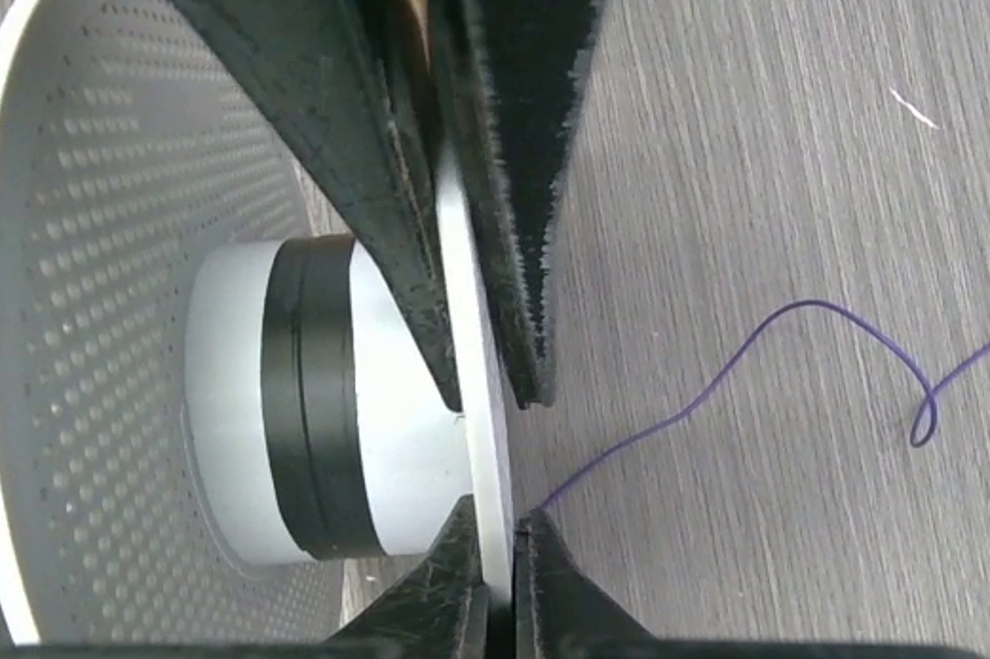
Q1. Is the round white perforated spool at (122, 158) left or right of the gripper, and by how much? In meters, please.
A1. Roughly 0.067 meters to the left for the round white perforated spool at (122, 158).

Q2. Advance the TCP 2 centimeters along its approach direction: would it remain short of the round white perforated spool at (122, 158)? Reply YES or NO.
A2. YES

